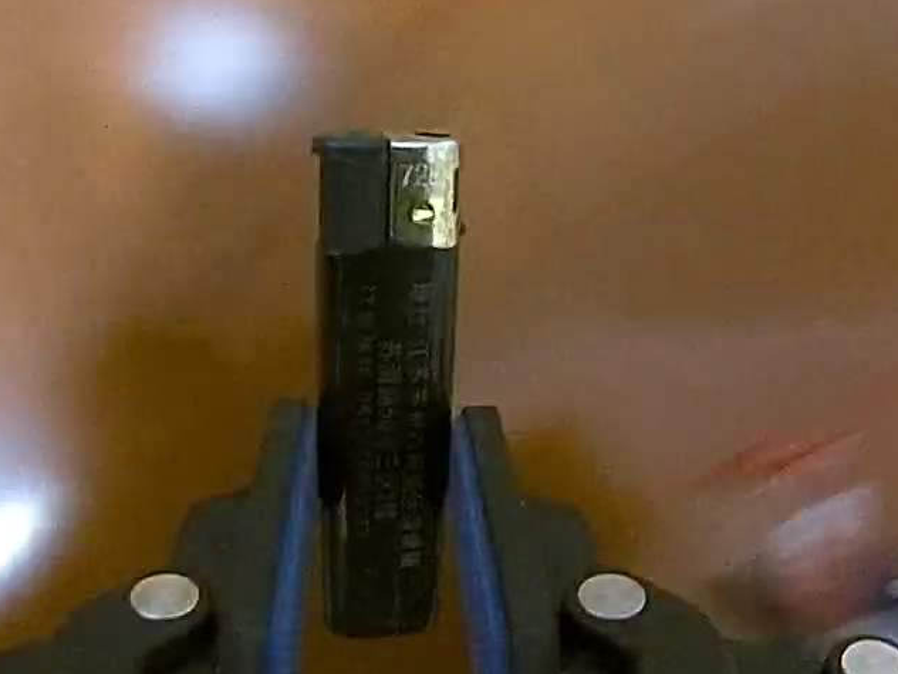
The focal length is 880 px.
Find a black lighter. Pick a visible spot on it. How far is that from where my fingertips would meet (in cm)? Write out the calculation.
Where the fingertips would meet: at (366, 438), depth ≈ 13.1 cm
Black lighter: at (388, 186), depth ≈ 11.0 cm
Ahead = object depth - fingertip depth = 11.0 - 13.1 = -2.1 cm
Right of the fingertips ≈ 0.3 cm
Down from the fingertips ≈ -3.8 cm
Total distance = √(ahead² + right² + down²) = √((-2.1)² + 0.3² + (-3.8)²) = 4.4 cm
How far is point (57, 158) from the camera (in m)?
0.254
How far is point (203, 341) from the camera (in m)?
0.256
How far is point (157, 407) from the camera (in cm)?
24.9
